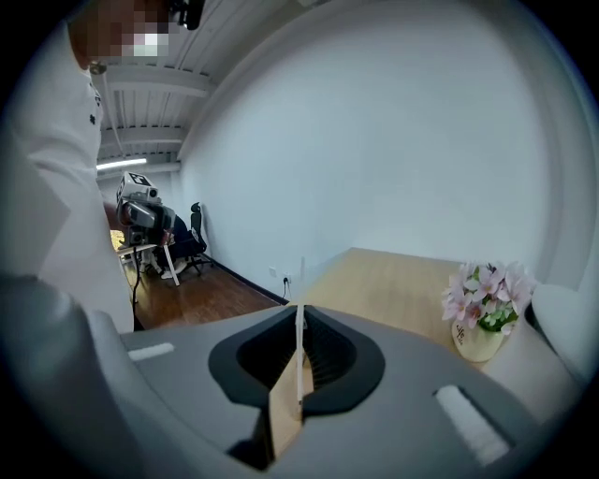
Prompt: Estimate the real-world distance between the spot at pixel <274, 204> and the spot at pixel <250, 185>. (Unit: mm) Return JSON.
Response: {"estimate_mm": 377}

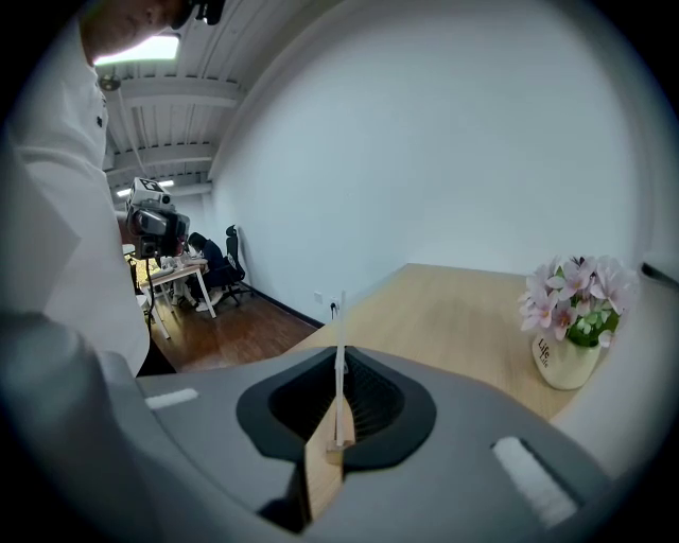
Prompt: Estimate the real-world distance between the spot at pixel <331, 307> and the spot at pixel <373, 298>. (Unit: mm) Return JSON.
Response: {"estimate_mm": 869}

